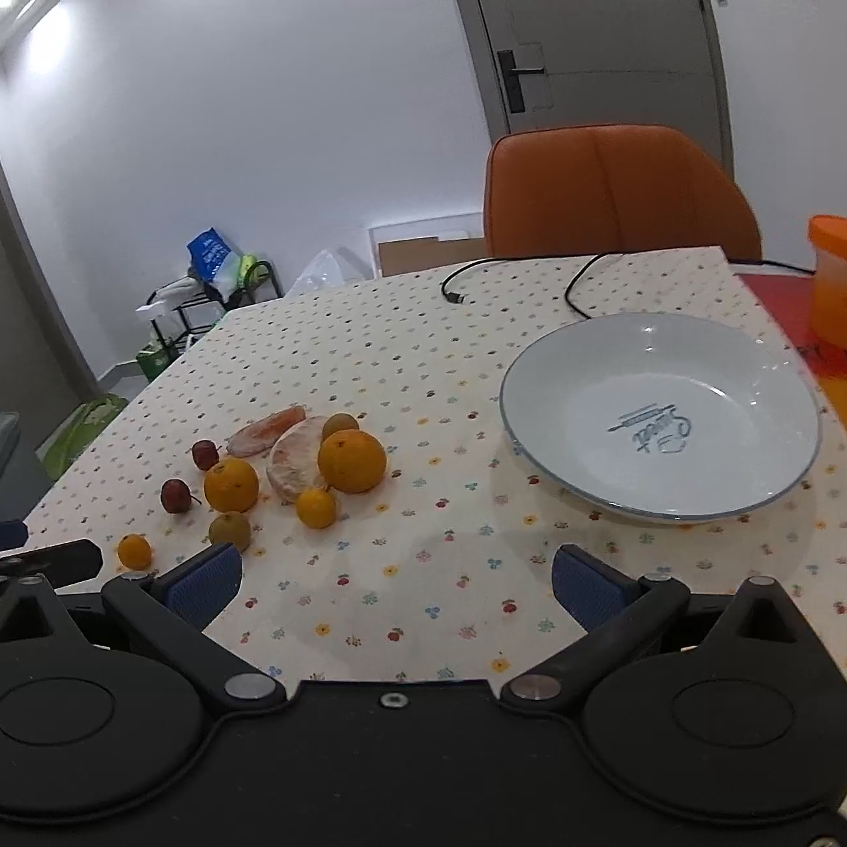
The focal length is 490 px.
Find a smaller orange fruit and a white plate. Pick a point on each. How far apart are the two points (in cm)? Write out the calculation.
Smaller orange fruit: pixel (316, 507), depth ≈ 28.7 cm
White plate: pixel (682, 419), depth ≈ 28.1 cm
Offset in the image plane ≈ 24.2 cm
Depth offset = 28.7 − 28.1 = 0.6 cm
Straight-line distance = √(offset in the image plane² + depth offset²) = √(24.2² + 0.6²) = 24.2 cm
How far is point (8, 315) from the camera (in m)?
2.020
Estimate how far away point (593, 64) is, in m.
1.175
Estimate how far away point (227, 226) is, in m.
1.905
